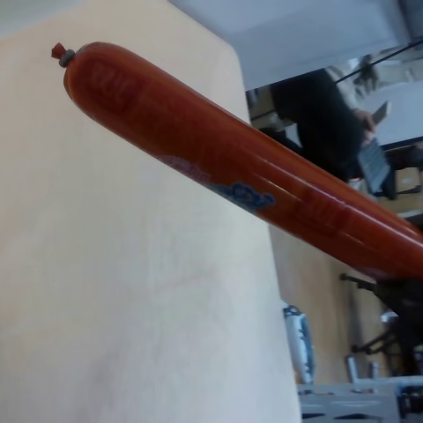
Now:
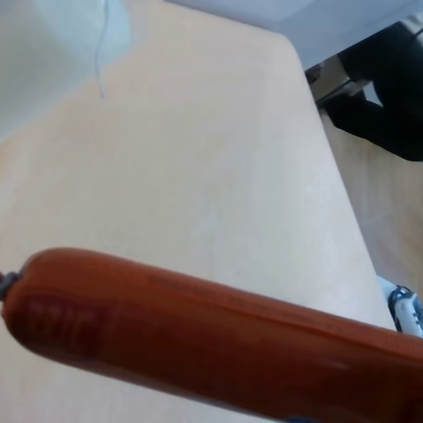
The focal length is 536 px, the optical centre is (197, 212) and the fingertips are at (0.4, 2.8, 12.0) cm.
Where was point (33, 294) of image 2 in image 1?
[97, 57]
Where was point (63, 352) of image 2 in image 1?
[103, 109]
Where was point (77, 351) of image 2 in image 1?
[116, 106]
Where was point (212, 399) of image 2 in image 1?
[190, 164]
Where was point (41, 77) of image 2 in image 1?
out of view
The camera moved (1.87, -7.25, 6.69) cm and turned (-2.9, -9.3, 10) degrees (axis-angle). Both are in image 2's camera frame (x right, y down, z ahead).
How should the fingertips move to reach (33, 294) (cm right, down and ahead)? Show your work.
In image 1: (97, 57)
Lens distortion: small
With the camera's turn undone = (97, 57) rotated by (2.9, 9.3, -10) degrees = (156, 43)
Disparity in y = 43 - 294 = -251 px
Pixels from centre = 43 - 212 = -169 px
Depth = (focal length × move down - pixels from centre × move ahead) / disparity = (536 × (-7.25) - (-169) × 6.69) / (-251) = (-3886 - (-1130.61)) / (-251) = -2755.39 / (-251) = 11.0 cm
Right of the camera = (x - centre x) × depth / focal length = (33 - 197) × 11.0 / 536 = -3.4 cm
Down from the camera = (y - centre y) × depth / focal length = (294 - 212) × 11.0 / 536 = 1.7 cm
Offset = (right, down, depth) - fingertips = (-3.4, 1.7, 11.0) - (0.4, 2.8, 12.0) = (-3.8, -1.1, -1.0) cm
If I closed now, would that point be between the fingertips? maybe
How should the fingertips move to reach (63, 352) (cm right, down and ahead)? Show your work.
In image 1: (103, 109)
Lens distortion: small
With the camera's turn undone = (103, 109) rotated by (2.9, 9.3, -10) degrees = (171, 93)
Disparity in y = 93 - 352 = -259 px
Pixels from centre = 93 - 212 = -119 px
Depth = (focal length × move down - pixels from centre × move ahead) / disparity = (536 × (-7.25) - (-119) × 6.69) / (-259) = (-3886 - (-796.11)) / (-259) = -3089.89 / (-259) = 11.9 cm
Right of the camera = (x - centre x) × depth / focal length = (63 - 197) × 11.9 / 536 = -3.0 cm
Down from the camera = (y - centre y) × depth / focal length = (352 - 212) × 11.9 / 536 = 3.1 cm
Offset = (right, down, depth) - fingertips = (-3.0, 3.1, 11.9) - (0.4, 2.8, 12.0) = (-3.4, 0.3, -0.1) cm
If I closed now, would that point be between the fingertips? maybe
